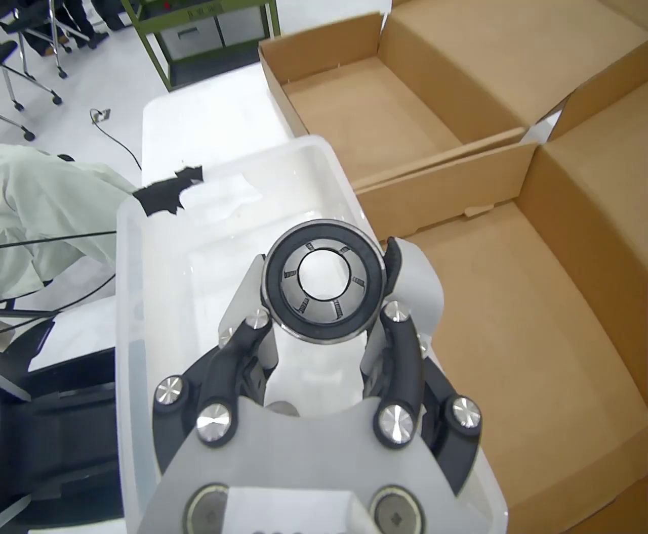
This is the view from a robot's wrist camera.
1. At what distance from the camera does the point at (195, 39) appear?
about 1.35 meters
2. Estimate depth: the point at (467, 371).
about 0.21 meters
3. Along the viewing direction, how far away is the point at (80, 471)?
about 0.42 meters
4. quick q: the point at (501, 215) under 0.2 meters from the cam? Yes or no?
no
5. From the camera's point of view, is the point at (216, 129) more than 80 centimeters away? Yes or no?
no
